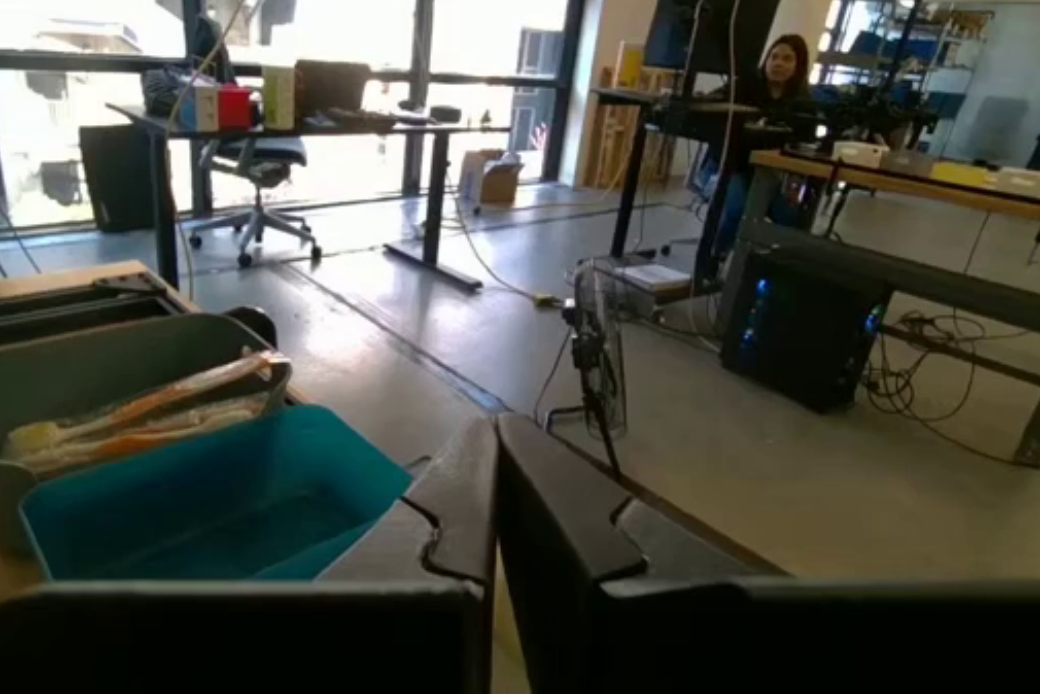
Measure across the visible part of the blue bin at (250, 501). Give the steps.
Real size ≈ 19.9 cm
Edges: (44, 570), (395, 465)
Size in the image = sqrt((395 - 44)^2 + (570 - 465)^2) = 366 px
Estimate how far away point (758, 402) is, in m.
2.479
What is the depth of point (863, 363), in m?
2.444
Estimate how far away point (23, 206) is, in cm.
321.7
